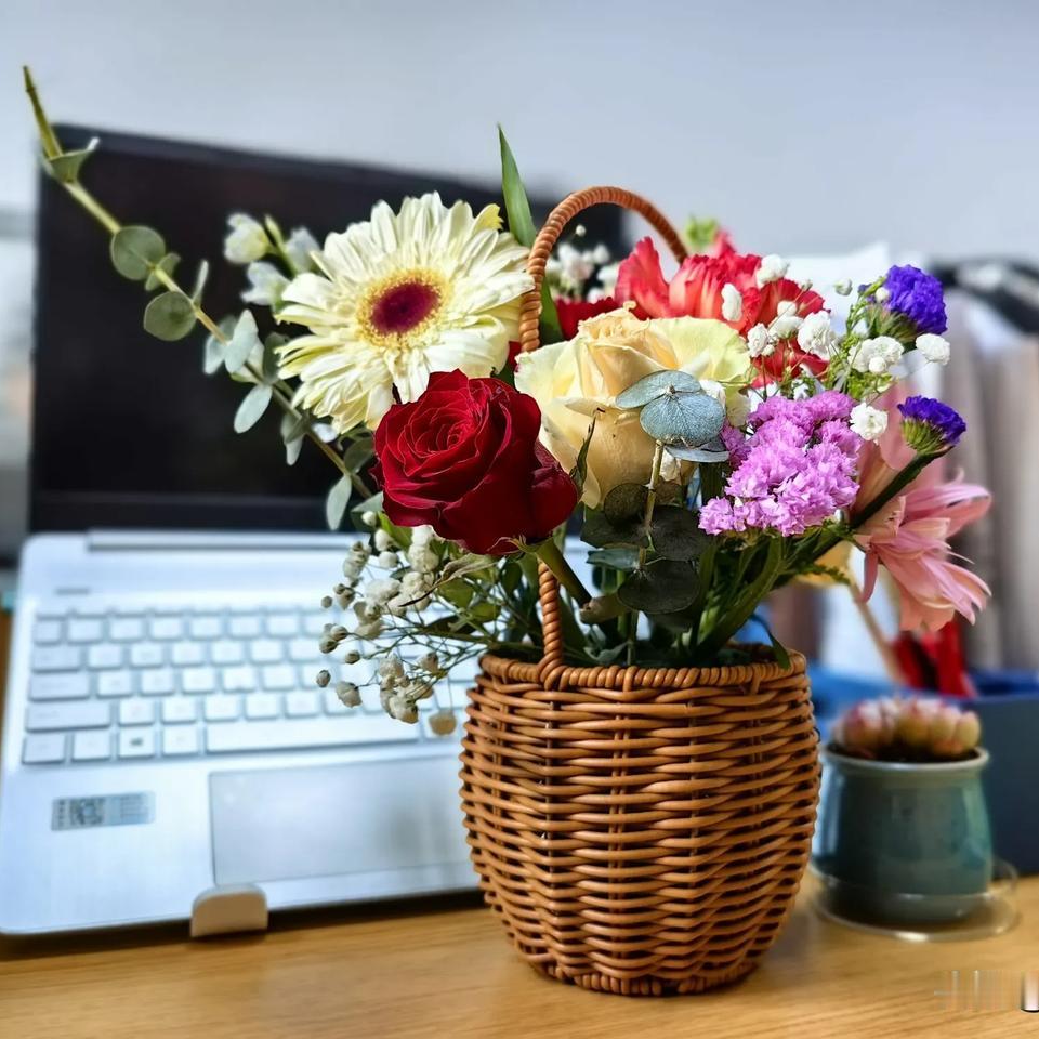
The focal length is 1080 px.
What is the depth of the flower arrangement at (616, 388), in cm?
42.2
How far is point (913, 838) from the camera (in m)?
0.526
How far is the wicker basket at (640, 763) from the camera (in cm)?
42.5
